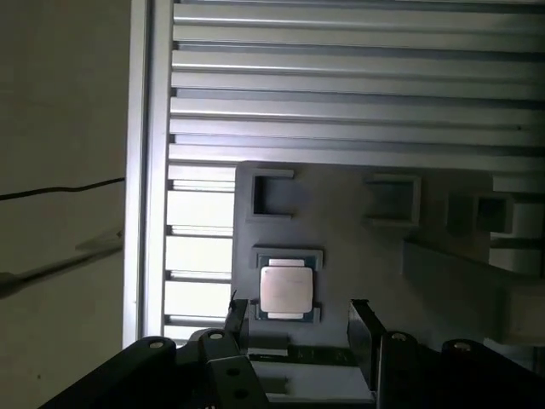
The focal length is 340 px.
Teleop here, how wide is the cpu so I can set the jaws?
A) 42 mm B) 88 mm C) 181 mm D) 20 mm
A)
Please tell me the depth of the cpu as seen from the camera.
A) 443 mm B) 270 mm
B)
